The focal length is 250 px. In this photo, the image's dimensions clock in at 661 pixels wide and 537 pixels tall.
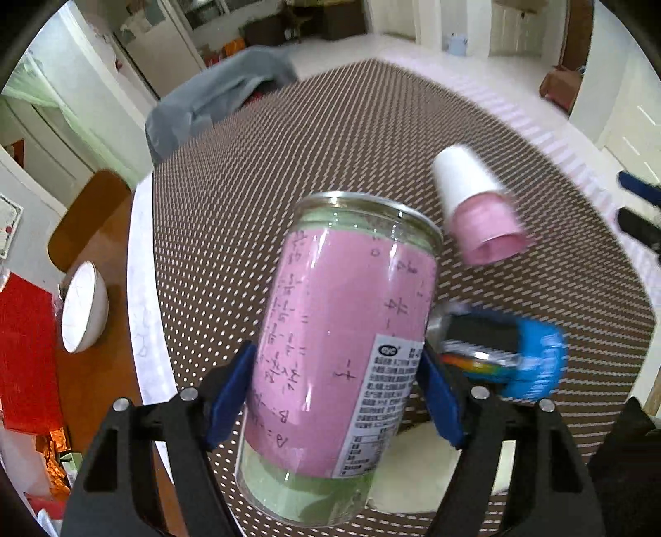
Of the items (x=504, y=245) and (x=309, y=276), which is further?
(x=504, y=245)

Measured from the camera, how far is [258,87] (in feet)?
1.85

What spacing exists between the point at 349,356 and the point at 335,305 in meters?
0.02

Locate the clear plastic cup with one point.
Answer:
(335, 355)

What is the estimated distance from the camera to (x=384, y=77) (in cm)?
41.2

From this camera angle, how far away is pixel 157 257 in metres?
0.33

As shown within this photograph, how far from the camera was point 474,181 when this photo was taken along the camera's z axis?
20.6cm

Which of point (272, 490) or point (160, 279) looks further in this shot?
point (160, 279)

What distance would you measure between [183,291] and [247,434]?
268mm

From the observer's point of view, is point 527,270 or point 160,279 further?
point 160,279

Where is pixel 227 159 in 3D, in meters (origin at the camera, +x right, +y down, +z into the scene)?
(-0.179, -0.204, 0.382)

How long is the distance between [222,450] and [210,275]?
8.16 inches

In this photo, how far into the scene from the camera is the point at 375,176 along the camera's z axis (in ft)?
0.98

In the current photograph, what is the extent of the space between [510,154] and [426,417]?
0.37m

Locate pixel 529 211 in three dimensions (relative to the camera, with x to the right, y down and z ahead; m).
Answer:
(0.247, -0.083, 0.239)

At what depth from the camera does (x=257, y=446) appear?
7.5cm

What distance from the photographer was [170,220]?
1.165 feet

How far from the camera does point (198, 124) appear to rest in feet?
1.81
